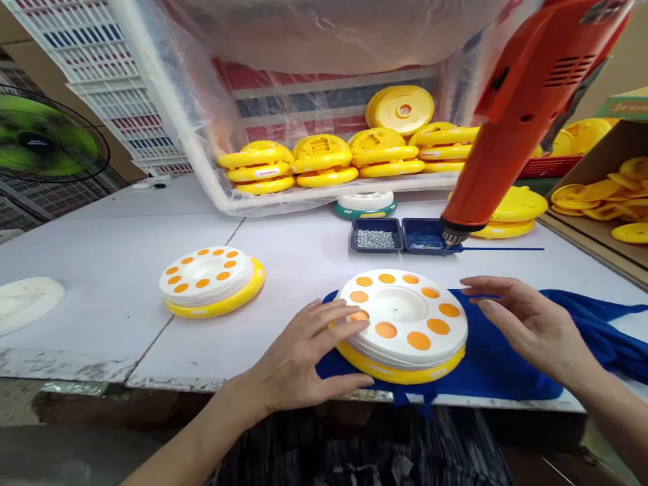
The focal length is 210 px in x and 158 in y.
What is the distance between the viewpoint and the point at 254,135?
2.665 ft

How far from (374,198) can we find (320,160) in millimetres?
200

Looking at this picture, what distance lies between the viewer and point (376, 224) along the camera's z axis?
0.538 meters

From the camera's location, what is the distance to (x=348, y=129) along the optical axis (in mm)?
829

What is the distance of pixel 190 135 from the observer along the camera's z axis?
47.1 cm

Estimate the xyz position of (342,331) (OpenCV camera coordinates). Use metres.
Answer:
(0.018, 0.113, 0.205)

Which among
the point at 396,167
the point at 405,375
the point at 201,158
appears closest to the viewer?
the point at 405,375

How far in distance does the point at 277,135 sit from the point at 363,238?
669 mm

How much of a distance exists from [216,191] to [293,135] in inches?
18.93

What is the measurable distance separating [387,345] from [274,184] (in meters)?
0.582

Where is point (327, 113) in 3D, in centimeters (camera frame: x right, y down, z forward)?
(1.2, -63.4, 77.5)

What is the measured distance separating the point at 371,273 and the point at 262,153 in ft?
1.640

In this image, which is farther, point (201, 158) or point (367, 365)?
point (201, 158)

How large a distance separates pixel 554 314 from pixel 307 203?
0.520 metres

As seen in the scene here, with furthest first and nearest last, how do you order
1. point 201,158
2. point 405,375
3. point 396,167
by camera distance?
point 396,167
point 201,158
point 405,375

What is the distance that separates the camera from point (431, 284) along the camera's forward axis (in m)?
0.298

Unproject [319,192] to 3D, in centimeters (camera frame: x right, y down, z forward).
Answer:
(-1.3, -18.3, 57.7)

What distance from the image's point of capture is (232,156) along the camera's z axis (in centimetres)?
54.0

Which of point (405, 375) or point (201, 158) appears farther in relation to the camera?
point (201, 158)

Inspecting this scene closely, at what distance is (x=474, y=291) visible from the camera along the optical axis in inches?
10.54

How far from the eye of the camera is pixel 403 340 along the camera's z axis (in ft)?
0.733

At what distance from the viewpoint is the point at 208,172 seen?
53.2 centimetres
